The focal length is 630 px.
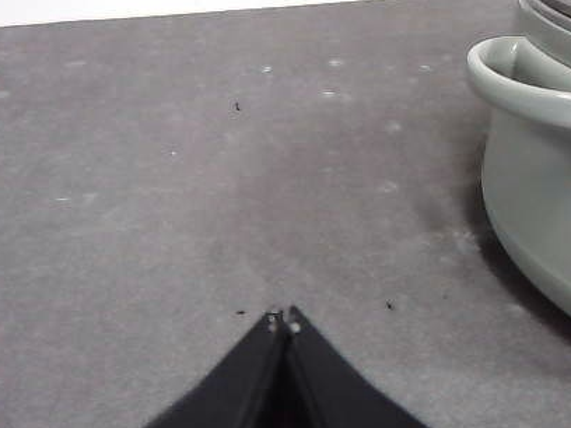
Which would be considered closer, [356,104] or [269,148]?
[269,148]

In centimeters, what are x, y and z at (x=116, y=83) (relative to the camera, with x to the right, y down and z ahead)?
(-15.2, -11.8, 57.0)

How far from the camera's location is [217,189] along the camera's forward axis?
0.410 meters

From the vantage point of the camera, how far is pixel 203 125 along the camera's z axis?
48.9 cm

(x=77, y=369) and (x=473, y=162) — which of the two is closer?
(x=77, y=369)

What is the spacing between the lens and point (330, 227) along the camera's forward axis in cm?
36.8

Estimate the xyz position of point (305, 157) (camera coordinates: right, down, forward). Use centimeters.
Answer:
(1.4, -3.9, 43.8)

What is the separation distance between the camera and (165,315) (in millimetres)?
314

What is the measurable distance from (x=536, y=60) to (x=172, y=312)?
0.200 meters

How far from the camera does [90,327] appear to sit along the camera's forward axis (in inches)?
12.17

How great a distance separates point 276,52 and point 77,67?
0.628 ft

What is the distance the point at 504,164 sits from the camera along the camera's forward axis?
291mm

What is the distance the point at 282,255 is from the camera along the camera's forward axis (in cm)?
34.9

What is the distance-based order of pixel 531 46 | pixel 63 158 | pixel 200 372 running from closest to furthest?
pixel 531 46 → pixel 200 372 → pixel 63 158

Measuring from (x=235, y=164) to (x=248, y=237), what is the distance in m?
0.087

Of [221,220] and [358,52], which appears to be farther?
[358,52]

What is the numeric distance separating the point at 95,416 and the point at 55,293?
0.290 ft

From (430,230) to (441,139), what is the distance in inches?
4.42

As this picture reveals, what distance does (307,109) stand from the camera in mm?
504

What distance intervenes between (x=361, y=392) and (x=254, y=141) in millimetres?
378

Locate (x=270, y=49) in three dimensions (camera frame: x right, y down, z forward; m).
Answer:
(-0.015, -0.163, 0.624)

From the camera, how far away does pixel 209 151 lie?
453 millimetres

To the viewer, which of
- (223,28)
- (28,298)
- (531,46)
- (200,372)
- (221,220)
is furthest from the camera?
(223,28)
